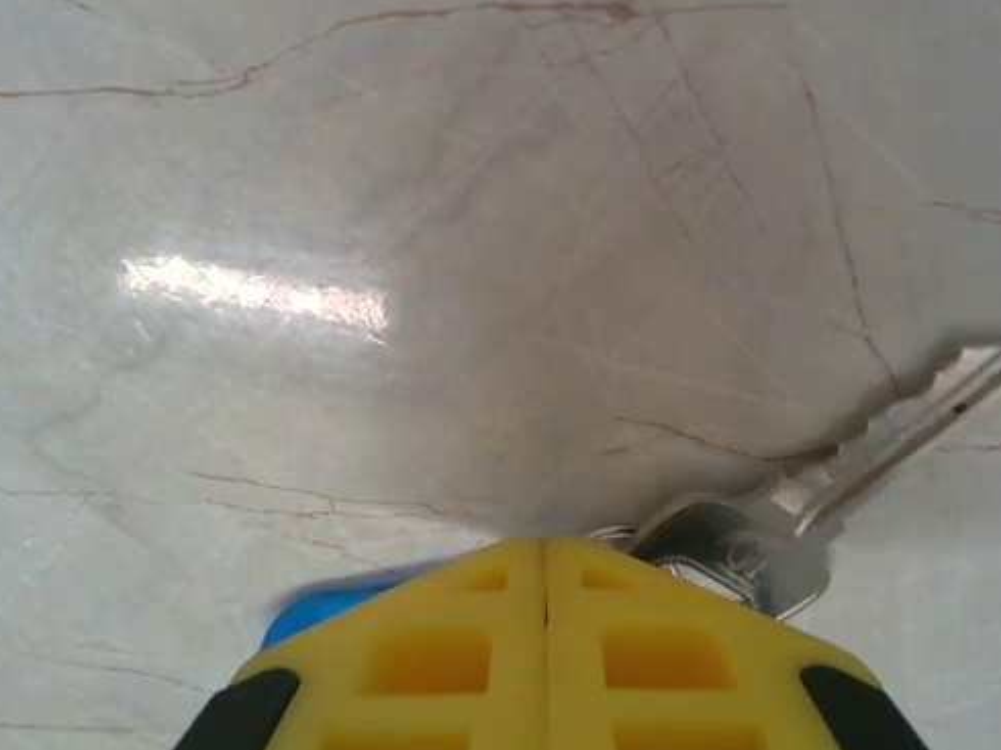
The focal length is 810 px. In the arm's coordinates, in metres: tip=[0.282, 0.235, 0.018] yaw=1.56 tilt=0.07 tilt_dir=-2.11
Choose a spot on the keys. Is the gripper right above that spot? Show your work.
Keys: at (848, 450)
Spot straight below the gripper: (547, 539)
Error right in the image ≈ 0.034 m
Error up in the image ≈ 0.015 m
Image right, in the arm's axes = (cos(yaw), sin(yaw)) = (cos(1.56), sin(1.56)) = (0.011, 1.000)
Image up, in the arm's axes = (-sin(yaw), cos(yaw)) = (-1.000, 0.011)
Move = error right × image right + error up × image up = 0.034 × (0.011, 1.000) + 0.015 × (-1.000, 0.011) = (-0.015, 0.034) m
New position = tip + move = (0.282, 0.235) + (-0.015, 0.034) = (0.267, 0.269) m
Distance to move = √((-0.015)² + 0.034²) = 0.037 m
Lined up (within 0.02 m)? 0.037 ≥ 0.02, so no
